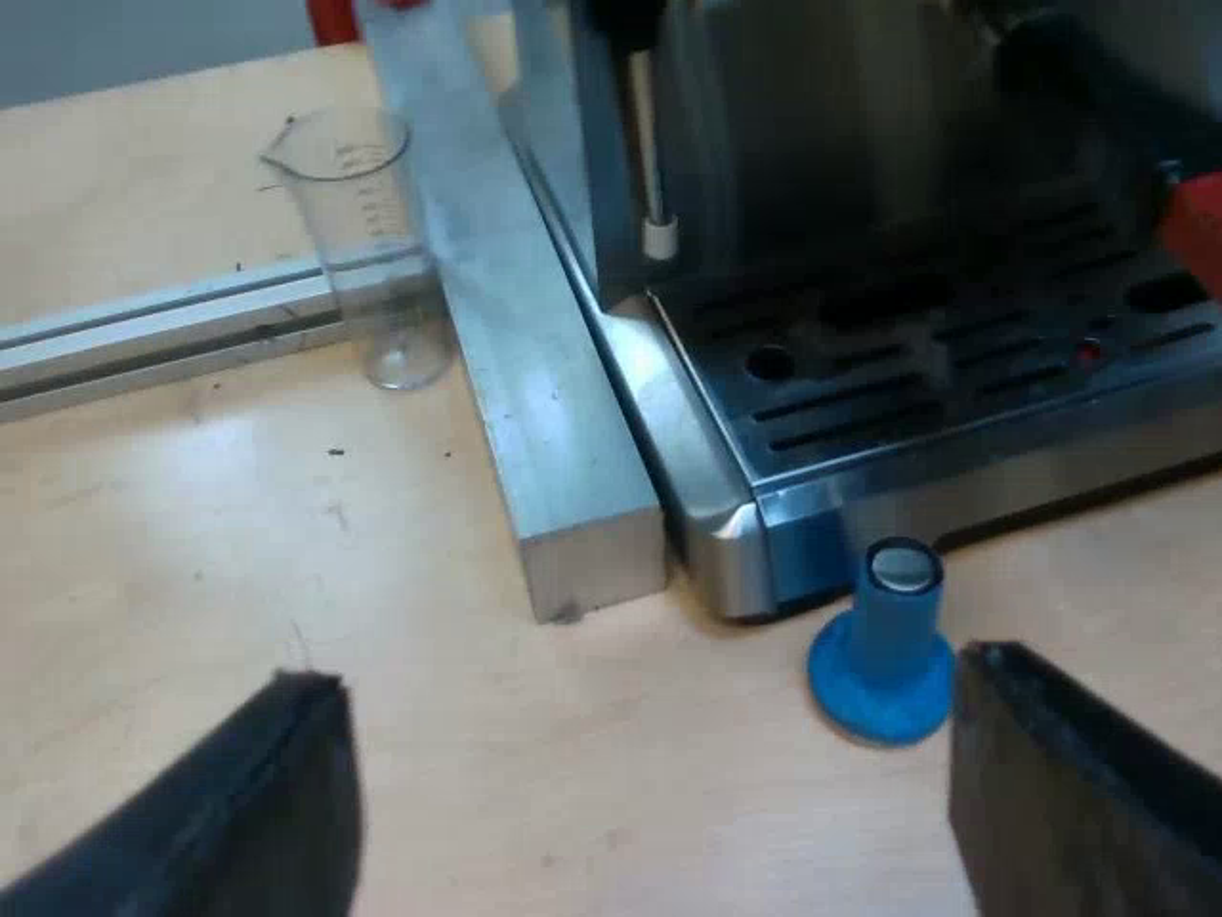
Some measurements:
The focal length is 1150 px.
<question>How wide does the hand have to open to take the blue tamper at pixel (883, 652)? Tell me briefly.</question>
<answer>Just about 0.05 m.</answer>
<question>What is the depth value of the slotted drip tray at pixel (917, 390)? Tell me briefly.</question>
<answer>Somewhere near 0.42 m.</answer>
